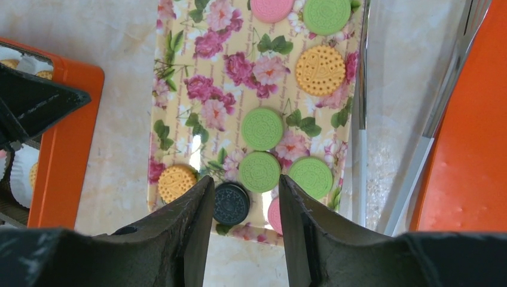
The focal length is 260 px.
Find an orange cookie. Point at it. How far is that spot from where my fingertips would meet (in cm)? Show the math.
Where the fingertips would meet: at (246, 180), depth ≈ 14.9 cm
Orange cookie: at (321, 65), depth ≈ 25.0 cm
Forward = object depth - fingertip depth = 25.0 - 14.9 = 10.1 cm
Right of the fingertips ≈ 7.0 cm
Down from the fingertips ≈ -9.8 cm
Straight-line distance = √(forward² + right² + down²) = √(10.1² + 7.0² + (-9.8)²) = 15.7 cm
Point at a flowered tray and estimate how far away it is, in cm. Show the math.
Location: (228, 55)
Edges: (153, 104), (350, 106)
Size in the image = √((350 - 153)² + (106 - 104)²) = 197 px
Real size ≈ 21.5 cm
Depth = focal length · real size / size in the image = 260 · 21.5 / 197 = 28.4 cm
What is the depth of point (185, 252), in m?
0.079
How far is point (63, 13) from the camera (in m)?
0.334
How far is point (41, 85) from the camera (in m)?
0.252
